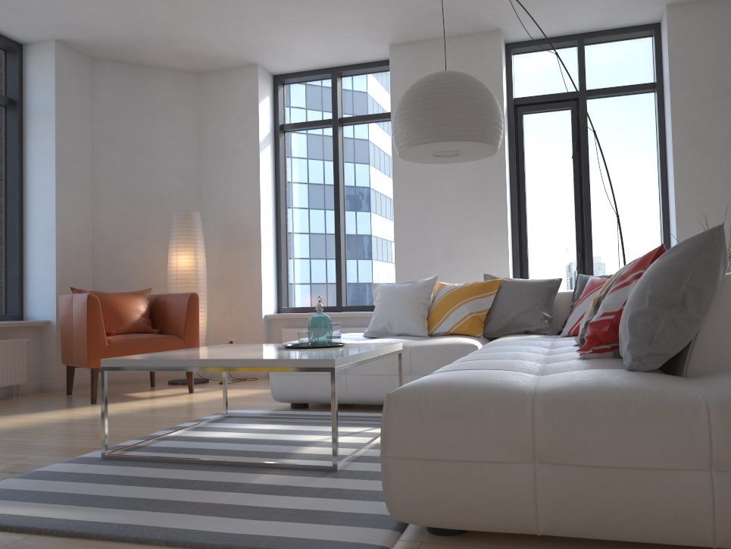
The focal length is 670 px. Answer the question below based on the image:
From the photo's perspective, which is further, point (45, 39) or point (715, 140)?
point (45, 39)

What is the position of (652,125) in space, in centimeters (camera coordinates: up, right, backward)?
(129, 249, -583)

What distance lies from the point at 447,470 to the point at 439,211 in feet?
14.0

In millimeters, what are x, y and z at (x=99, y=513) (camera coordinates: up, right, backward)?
(-754, -839, -2114)

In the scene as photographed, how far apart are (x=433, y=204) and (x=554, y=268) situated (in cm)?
123

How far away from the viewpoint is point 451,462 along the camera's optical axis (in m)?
1.77

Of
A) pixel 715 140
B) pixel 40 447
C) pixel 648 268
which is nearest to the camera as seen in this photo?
pixel 648 268

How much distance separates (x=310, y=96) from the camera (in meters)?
6.78

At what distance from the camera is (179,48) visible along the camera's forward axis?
604 centimetres

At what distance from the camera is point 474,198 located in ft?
19.0

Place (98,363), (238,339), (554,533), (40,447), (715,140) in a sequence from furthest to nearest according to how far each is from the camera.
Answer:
(238,339)
(715,140)
(98,363)
(40,447)
(554,533)

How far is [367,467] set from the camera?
2.64 m

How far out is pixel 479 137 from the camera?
3.40 m

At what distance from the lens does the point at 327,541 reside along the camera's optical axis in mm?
1817

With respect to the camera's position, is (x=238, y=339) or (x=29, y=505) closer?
(x=29, y=505)

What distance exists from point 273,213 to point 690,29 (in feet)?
13.0

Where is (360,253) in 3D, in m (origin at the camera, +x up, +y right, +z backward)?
(0.20, -0.05, -6.57)

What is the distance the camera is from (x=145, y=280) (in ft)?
20.7

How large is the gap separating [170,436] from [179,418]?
67 cm

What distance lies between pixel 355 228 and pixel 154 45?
2457 mm

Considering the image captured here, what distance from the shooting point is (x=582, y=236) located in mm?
5942

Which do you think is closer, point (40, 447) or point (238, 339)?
point (40, 447)

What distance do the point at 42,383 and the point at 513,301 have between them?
394cm
